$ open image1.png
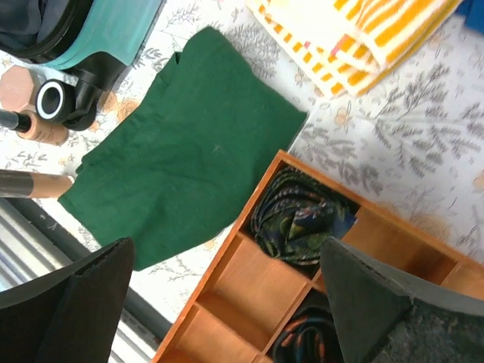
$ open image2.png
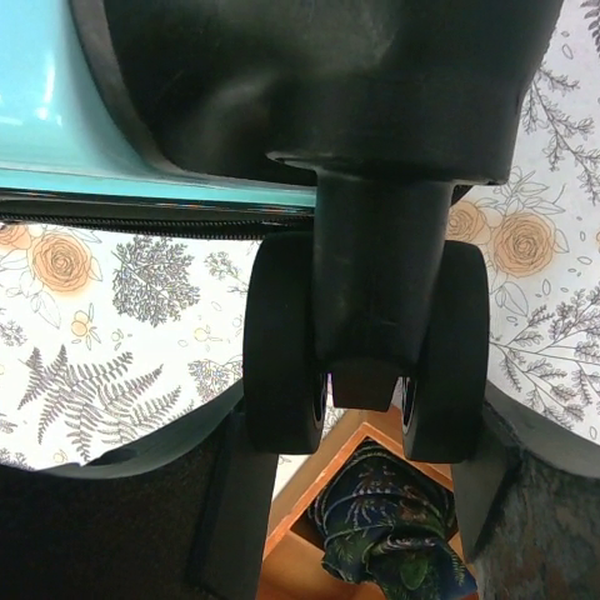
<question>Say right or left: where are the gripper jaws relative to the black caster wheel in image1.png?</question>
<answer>right</answer>
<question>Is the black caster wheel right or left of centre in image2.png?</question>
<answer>right</answer>
